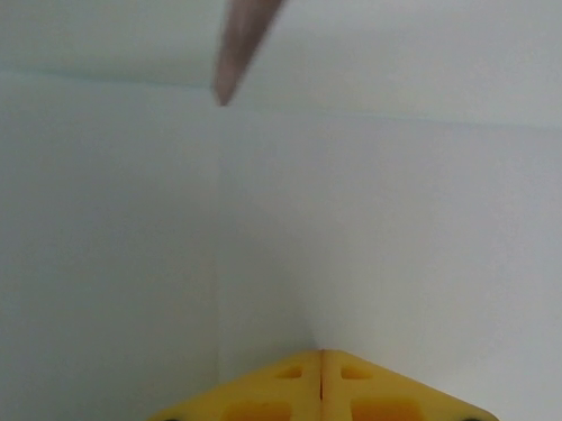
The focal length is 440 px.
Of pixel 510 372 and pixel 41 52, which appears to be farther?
pixel 510 372

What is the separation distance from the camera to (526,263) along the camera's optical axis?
0.343 feet

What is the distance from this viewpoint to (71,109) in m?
0.09

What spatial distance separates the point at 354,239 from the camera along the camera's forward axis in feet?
0.32

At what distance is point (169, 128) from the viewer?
0.09 meters

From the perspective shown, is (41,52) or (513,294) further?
(513,294)

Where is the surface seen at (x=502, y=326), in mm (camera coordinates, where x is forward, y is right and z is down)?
(104, 55, 29)

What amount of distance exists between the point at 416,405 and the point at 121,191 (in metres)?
0.07

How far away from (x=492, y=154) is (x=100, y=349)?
9.6 centimetres

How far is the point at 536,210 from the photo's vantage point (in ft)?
0.34

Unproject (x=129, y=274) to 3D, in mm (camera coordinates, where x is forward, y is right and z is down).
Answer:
(89, -30, 13)

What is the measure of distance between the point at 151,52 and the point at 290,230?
1.76 inches

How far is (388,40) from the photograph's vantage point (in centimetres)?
9.5

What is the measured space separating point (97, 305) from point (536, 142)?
105 millimetres

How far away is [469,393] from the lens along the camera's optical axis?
0.341 feet

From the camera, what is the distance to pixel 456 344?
0.336 feet

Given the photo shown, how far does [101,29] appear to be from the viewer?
0.09 m

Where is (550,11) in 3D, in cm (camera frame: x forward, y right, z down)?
(10.1, 6.5, -4.8)

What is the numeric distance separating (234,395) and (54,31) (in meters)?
0.07
